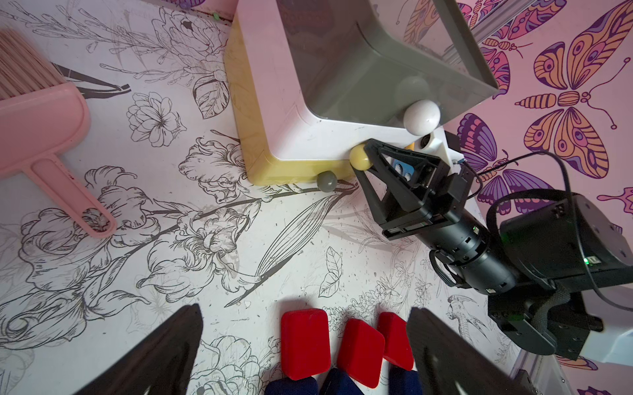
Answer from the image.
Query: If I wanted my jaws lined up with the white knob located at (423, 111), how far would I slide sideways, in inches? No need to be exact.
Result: 4 inches to the right
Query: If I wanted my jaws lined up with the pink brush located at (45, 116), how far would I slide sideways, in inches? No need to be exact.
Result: 9 inches to the left
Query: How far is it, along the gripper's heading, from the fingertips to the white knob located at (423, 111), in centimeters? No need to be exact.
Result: roughly 13 centimeters
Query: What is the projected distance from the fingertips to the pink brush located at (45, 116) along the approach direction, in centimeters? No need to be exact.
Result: roughly 14 centimeters
